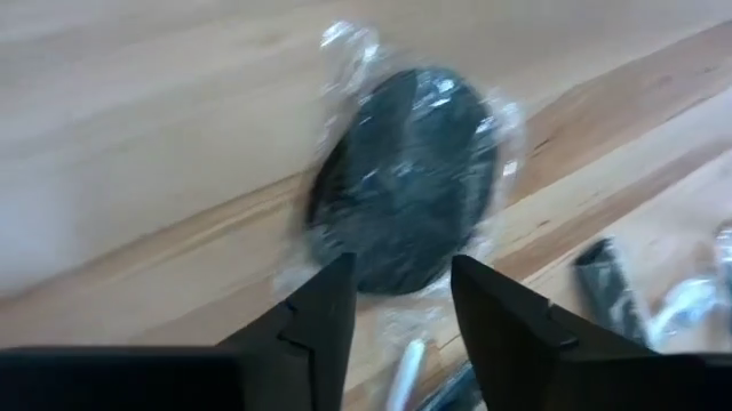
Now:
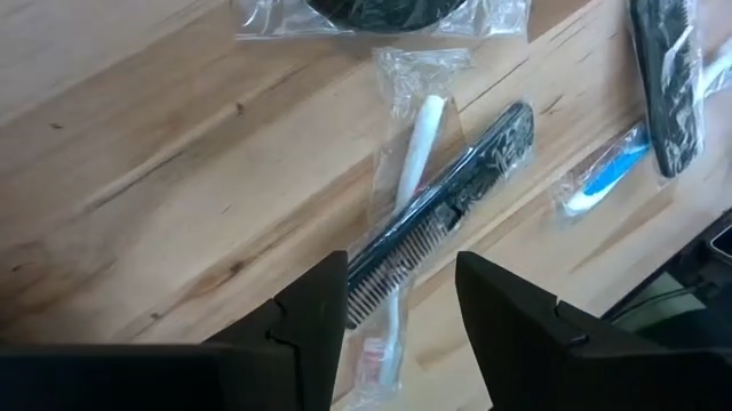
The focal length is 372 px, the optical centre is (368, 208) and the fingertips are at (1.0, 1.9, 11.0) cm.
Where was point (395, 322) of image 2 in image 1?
out of view
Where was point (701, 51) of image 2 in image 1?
[645, 303]
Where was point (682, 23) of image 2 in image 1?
[621, 289]
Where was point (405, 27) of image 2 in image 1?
[395, 294]
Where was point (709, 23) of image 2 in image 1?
[647, 282]
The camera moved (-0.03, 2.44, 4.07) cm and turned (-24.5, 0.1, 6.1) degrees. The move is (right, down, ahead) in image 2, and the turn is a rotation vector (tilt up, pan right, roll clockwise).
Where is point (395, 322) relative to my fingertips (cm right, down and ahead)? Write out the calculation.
Same point in image 1: out of view, so can't triangulate
Depth by eye: about 19.2 cm
Right of the camera = (x - centre x) * depth / focal length = (395 - 368) * 19.2 / 372 = 1.4 cm
Down from the camera = (y - centre y) * depth / focal length = (322 - 208) * 19.2 / 372 = 5.9 cm
Offset = (right, down, depth) - fingertips = (1.4, 5.9, 19.2) - (1.0, 1.9, 11.0) = (0.4, 4.0, 8.2) cm
Between the fingers? no
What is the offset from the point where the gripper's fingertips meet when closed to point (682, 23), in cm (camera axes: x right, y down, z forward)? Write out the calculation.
Same point in image 1: (621, 289)
Lens distortion: small
Without the rotation = (621, 289) rotated by (24.5, -0.1, -6.1) degrees = (622, 100)
Disparity in y = 100 - 23 = 77 px
Pixels from centre = 100 - 208 = -108 px
Depth = (focal length * move down - pixels from centre * move ahead) / disparity = (372 * 2.44 - (-108) * 4.07) / 77 = (907.68 - (-439.56)) / 77 = 1347.24 / 77 = 17.5 cm
Right of the camera: about 15.0 cm
Down from the camera: about -8.8 cm
Offset = (right, down, depth) - fingertips = (15.0, -8.8, 17.5) - (1.0, 1.9, 11.0) = (14.0, -10.7, 6.5) cm
Between the fingers? no
